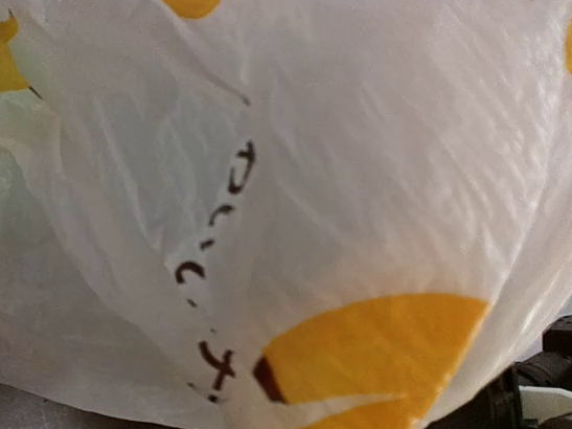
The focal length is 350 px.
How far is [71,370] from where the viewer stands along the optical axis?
0.144 m

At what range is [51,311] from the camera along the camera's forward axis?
139 mm

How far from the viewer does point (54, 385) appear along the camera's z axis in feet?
0.454

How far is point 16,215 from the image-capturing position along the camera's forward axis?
0.427 feet

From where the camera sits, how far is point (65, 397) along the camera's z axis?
141 millimetres

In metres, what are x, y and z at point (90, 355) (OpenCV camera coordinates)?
(-0.099, 0.070, 0.149)

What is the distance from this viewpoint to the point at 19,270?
0.131m

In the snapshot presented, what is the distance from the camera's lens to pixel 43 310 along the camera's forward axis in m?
0.136

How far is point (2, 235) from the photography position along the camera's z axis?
0.126m

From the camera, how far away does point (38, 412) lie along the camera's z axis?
0.425 feet
